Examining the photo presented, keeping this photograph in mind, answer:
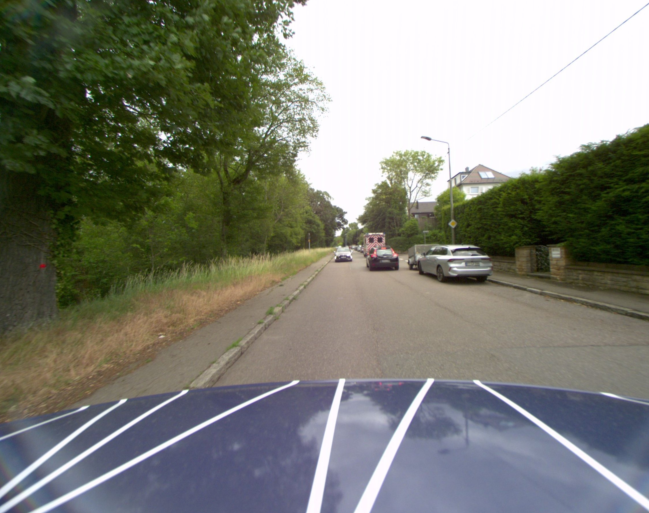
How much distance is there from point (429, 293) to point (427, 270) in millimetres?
3233

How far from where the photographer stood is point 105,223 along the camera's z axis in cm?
631

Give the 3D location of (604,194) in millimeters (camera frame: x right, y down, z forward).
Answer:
(8074, -1770, 6859)

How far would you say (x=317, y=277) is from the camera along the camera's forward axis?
1471 cm

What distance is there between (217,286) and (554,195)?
39.1ft

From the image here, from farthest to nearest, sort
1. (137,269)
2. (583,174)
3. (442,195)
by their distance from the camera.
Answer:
(442,195) > (137,269) > (583,174)

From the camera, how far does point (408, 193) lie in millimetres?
41105

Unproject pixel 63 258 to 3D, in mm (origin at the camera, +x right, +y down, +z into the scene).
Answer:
(-5030, 29, 5502)

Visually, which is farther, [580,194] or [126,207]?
[580,194]

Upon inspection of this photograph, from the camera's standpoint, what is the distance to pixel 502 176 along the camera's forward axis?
3571 cm

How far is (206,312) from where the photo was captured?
635cm

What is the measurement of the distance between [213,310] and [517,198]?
1124cm

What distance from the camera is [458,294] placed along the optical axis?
8256 mm

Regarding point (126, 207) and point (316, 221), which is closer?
point (126, 207)

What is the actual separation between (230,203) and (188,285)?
21.8 ft

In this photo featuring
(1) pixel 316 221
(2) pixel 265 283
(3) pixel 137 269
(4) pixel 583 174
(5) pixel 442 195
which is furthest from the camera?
(1) pixel 316 221

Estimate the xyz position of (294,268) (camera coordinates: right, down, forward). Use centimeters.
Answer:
(-171, 75, 1635)

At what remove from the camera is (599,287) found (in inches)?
261

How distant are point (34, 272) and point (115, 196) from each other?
185 cm

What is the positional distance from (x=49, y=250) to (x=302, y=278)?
30.7 ft

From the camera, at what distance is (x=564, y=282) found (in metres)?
7.78

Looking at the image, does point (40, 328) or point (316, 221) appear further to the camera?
point (316, 221)

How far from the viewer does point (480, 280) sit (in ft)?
31.8
